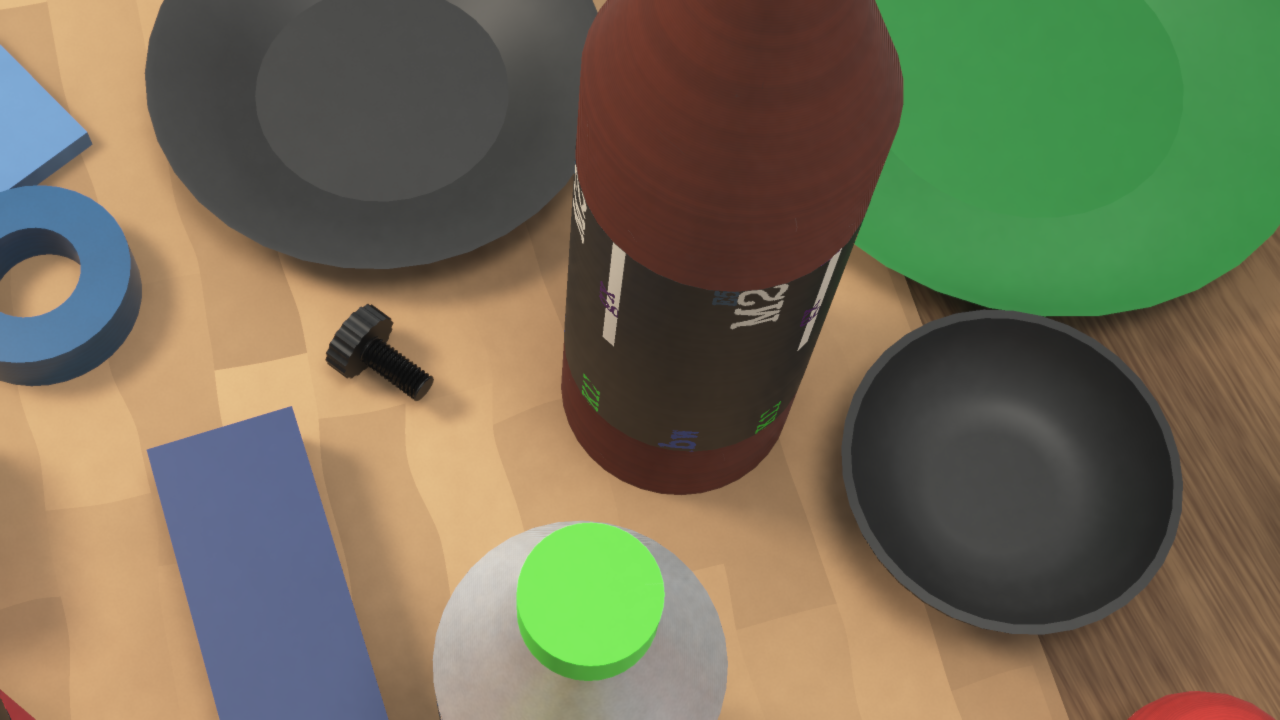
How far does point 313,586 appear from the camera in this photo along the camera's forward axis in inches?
20.25

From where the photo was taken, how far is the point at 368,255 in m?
0.568

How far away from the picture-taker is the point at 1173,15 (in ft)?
2.114

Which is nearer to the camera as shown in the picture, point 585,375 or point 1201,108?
point 585,375

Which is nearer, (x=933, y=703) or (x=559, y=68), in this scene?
(x=933, y=703)

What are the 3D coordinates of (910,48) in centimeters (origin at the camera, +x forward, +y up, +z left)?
(63.3, 11.3, -9.8)

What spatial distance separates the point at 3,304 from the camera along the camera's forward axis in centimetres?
57.4

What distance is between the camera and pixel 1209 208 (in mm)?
604

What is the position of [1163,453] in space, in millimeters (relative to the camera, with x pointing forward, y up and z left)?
(550, -29, -165)

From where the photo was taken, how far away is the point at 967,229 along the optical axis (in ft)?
1.964

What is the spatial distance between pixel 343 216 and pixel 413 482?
95mm

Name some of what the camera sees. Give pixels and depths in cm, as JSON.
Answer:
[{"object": "bottle", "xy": [580, 632], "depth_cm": 35.1}, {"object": "plate", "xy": [369, 119], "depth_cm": 60.6}]

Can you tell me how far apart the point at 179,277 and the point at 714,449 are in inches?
7.57

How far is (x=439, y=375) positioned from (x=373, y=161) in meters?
0.082

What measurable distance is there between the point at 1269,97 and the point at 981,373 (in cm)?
15.6

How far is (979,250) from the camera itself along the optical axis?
1.943ft

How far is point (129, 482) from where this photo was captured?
0.552m

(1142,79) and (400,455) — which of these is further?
(1142,79)
